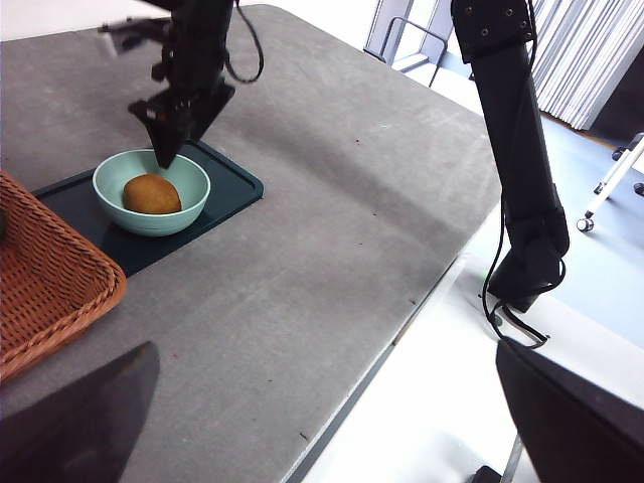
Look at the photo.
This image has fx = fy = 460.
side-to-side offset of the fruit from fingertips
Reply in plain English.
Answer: To be in line with the fruit, the fingertips should slide 198 mm left.
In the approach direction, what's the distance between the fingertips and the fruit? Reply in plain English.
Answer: Depth-wise, along the approach, the fruit lies in front of the fingers by 392 mm.
